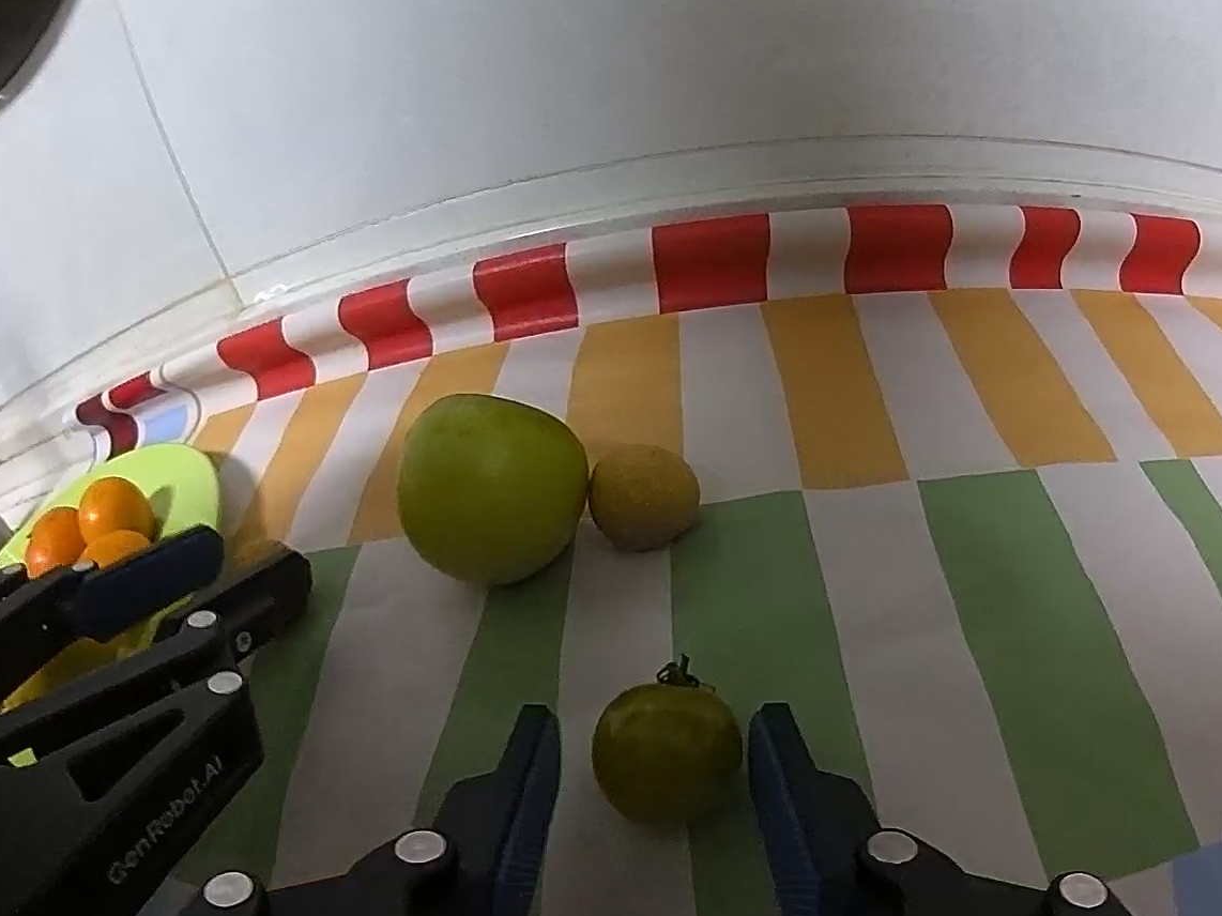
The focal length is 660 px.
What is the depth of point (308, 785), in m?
0.139
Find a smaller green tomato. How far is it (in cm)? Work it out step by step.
Position in the image: (665, 748)
Opposite edges: (603, 793), (729, 709)
Apparent size = √((729 - 603)² + (793 - 709)²) = 151 px
Actual size ≈ 2.8 cm
Distance from the camera = focal length × actual size / apparent size = 660 × 2.8 / 151 = 12.2 cm
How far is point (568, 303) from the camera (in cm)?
24.8
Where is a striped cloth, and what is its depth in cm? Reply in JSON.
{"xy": [1104, 565], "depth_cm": 14.1}
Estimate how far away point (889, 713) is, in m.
0.130
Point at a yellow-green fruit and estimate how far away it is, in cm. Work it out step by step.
Position in the image: (641, 488)
Opposite edges: (590, 498), (699, 498)
Apparent size = 699 - 590 = 109 px
Actual size ≈ 2.7 cm
Distance from the camera = focal length × actual size / apparent size = 660 × 2.7 / 109 = 16.3 cm
